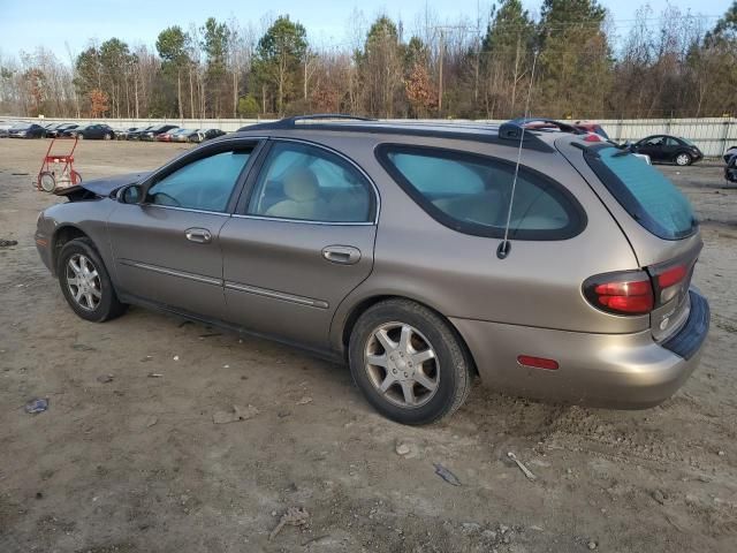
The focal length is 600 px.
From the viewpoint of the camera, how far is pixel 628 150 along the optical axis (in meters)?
3.47

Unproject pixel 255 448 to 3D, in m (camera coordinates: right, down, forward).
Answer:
(-0.60, 0.91, 3.15)

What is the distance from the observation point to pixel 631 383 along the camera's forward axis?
109 inches

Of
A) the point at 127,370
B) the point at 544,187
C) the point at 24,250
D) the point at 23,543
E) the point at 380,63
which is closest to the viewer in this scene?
the point at 23,543

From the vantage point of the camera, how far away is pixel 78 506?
2.69 m

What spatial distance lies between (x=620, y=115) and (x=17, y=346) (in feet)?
177

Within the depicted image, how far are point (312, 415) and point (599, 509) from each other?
1.62 m

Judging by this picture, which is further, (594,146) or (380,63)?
(380,63)

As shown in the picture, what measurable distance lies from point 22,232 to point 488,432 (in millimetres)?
8356

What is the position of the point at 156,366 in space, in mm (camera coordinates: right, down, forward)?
(-1482, 631, 4156)

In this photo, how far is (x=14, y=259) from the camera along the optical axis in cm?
720

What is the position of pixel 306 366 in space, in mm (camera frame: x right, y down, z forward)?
(-433, 635, 4188)

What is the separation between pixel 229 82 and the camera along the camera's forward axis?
79.0 m

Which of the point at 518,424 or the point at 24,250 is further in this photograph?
the point at 24,250

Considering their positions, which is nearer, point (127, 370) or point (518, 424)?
point (518, 424)

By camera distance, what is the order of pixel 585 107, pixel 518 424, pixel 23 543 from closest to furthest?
pixel 23 543, pixel 518 424, pixel 585 107

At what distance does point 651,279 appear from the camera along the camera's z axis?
2727 millimetres

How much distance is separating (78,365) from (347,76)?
68.9 metres

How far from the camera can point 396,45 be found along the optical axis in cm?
6731

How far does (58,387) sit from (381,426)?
212cm

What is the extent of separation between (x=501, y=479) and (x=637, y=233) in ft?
4.40

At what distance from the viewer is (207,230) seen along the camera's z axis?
12.9 ft

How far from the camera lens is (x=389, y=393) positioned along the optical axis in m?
3.41
